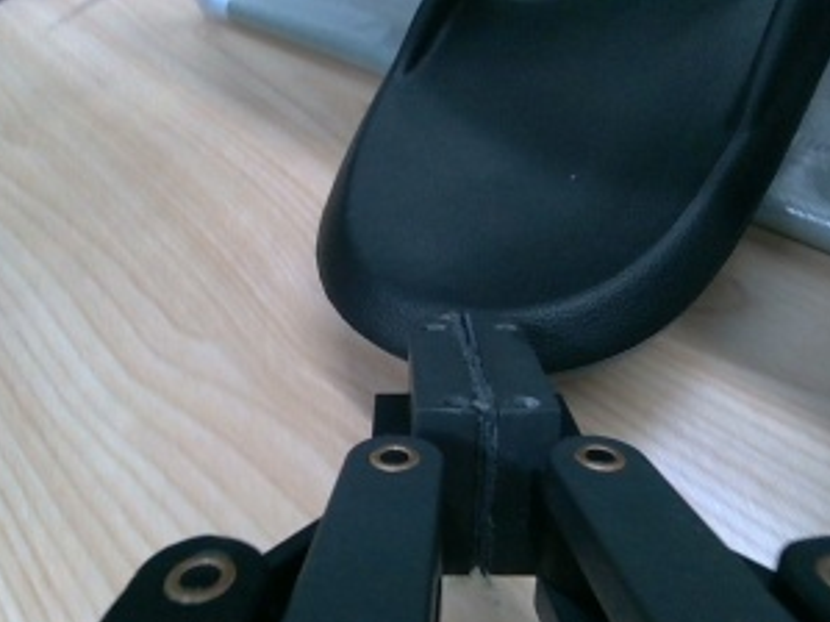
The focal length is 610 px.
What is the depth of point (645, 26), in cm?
13.4
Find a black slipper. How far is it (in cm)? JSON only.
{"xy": [576, 134], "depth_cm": 12.9}
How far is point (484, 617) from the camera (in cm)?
11.7
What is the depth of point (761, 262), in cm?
14.4
